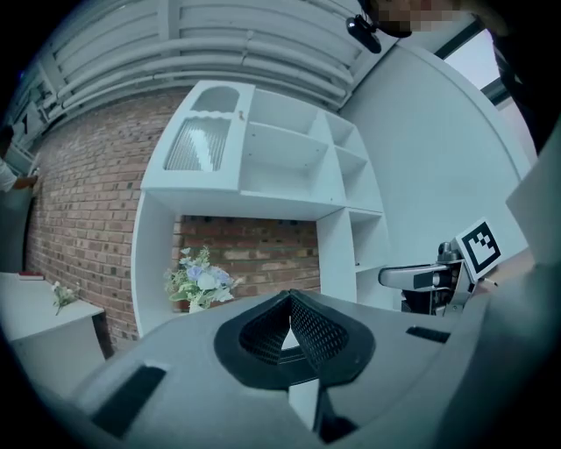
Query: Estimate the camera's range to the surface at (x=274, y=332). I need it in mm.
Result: ~80 millimetres.
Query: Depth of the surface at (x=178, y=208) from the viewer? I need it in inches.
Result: ~16.5 inches.
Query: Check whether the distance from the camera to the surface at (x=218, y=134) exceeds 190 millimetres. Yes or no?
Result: Yes.
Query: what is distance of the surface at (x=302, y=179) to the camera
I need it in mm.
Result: ~734 millimetres.
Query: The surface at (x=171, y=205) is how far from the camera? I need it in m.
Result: ~0.385 metres.
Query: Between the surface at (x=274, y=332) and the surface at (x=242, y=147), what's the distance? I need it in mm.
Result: ~449 millimetres.
